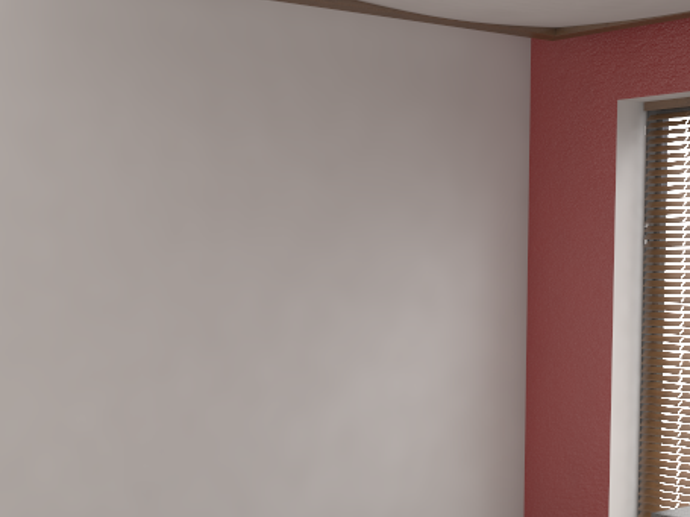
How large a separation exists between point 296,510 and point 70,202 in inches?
64.3

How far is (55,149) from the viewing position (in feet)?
15.8

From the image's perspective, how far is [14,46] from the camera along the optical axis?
471cm

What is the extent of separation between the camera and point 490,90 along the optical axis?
6283mm

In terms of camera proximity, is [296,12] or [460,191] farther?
[460,191]

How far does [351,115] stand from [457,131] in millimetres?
631

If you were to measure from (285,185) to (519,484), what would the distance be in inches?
77.8

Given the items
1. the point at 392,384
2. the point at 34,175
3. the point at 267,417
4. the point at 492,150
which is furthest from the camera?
the point at 492,150

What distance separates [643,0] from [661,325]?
1.66m

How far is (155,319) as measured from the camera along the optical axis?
5085mm

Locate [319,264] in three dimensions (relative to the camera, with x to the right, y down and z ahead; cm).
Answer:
(-11, 3, 562)

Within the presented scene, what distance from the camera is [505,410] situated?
6.36 metres

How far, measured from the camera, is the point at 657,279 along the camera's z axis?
6.18m

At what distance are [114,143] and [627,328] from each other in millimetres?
2529

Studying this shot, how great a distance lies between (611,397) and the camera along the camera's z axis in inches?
239

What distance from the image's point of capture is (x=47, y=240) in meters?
4.78

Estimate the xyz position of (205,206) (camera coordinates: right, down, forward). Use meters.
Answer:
(-0.54, -0.20, 5.24)

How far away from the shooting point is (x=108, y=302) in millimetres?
4947

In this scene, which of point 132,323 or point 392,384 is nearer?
point 132,323

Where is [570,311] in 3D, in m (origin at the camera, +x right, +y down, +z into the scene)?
(1.03, 0.25, 6.26)

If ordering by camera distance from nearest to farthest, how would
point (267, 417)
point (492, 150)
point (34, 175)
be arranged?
point (34, 175), point (267, 417), point (492, 150)

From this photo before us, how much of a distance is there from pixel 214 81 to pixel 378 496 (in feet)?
6.33

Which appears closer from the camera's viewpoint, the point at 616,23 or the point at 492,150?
the point at 616,23
